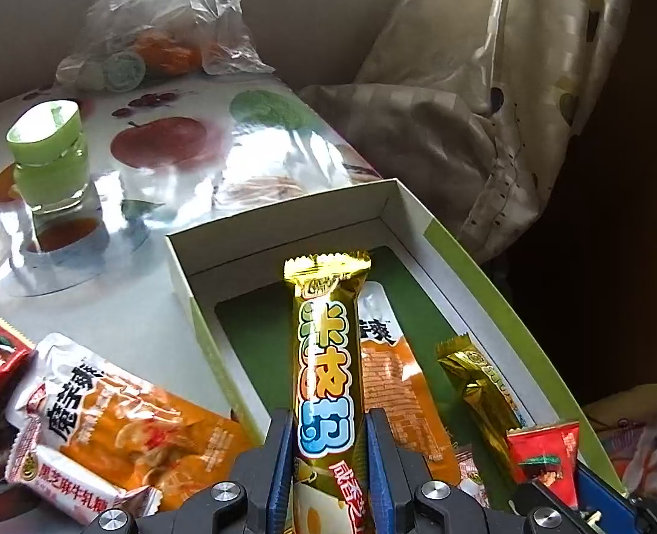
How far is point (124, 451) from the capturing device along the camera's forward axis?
122 millimetres

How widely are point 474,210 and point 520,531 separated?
520 millimetres

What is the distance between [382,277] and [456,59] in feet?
1.679

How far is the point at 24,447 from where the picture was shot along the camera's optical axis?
4.10 inches

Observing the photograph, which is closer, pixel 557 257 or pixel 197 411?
pixel 197 411

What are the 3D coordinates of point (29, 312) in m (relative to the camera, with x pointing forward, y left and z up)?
(0.156, 0.165, -0.017)

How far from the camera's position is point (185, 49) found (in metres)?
0.332

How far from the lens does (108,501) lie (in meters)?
0.099

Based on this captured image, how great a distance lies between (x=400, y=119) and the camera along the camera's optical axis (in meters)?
0.510

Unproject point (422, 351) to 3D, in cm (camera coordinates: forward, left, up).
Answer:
(19.5, -5.2, -4.6)

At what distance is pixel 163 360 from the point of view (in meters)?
0.161

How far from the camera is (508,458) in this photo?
14.8 cm

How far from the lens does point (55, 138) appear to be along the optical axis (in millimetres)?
170

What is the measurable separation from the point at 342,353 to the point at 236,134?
244 mm

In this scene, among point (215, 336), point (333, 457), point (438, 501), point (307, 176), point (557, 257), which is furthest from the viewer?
point (557, 257)

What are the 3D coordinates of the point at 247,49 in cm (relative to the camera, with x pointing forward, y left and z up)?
(34.7, 8.4, 23.9)

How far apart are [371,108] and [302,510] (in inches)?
21.19

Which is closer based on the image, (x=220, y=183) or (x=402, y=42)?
(x=220, y=183)

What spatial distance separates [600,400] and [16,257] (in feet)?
3.359

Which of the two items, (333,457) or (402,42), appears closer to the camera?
(333,457)

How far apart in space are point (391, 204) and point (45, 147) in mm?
225

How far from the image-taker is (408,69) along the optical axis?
0.568 metres

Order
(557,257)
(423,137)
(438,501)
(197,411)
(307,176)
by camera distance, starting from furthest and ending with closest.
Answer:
(557,257) → (423,137) → (307,176) → (197,411) → (438,501)
